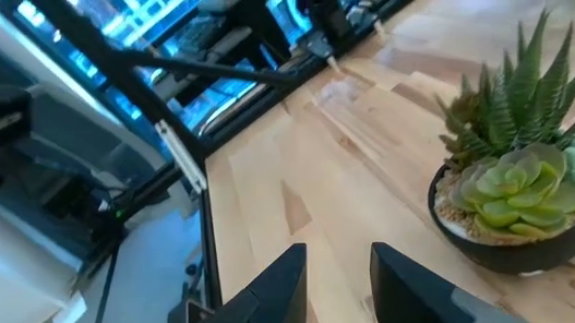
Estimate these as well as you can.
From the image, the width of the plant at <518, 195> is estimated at 61 millimeters.
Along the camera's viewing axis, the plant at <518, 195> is 197 millimeters out.
